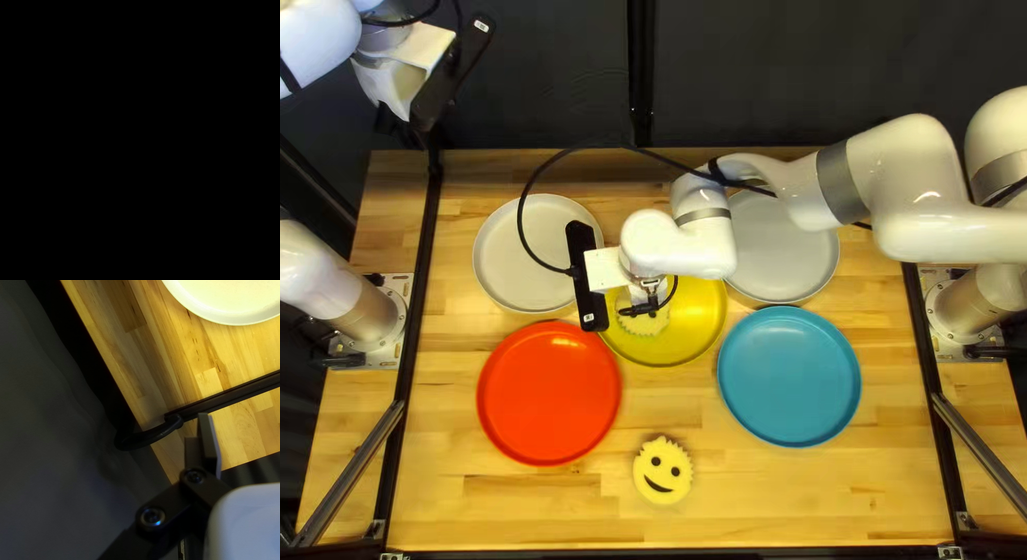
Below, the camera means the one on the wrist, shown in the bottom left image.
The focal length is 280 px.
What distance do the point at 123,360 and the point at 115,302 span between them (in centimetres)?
8.1

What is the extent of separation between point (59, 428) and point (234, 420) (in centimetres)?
28.4

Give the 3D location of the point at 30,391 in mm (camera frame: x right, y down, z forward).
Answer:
(-154, -40, 420)

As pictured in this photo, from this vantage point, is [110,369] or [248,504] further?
[110,369]

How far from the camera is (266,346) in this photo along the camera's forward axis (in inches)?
15.83

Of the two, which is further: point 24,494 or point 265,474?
point 265,474

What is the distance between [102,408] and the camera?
1.680 feet

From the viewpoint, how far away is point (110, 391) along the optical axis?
1.564ft

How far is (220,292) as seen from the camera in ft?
1.226

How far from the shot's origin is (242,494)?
74 millimetres

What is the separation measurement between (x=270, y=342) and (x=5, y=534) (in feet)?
1.384

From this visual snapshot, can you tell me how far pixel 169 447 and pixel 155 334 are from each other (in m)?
0.198

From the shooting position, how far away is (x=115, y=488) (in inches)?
19.13

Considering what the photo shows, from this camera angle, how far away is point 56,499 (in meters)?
0.381

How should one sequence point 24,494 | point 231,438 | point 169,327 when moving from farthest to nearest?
1. point 231,438
2. point 169,327
3. point 24,494

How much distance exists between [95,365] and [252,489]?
413 millimetres

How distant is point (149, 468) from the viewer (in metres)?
0.529

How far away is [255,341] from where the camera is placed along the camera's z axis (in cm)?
40.0

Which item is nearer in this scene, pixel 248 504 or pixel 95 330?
pixel 248 504

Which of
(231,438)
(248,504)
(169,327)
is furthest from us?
(231,438)

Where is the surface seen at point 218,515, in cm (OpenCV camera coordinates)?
(2.1, 2.6, 7.2)

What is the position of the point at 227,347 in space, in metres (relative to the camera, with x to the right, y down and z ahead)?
(0.133, -0.110, 0.408)

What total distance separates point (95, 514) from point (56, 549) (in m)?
0.084
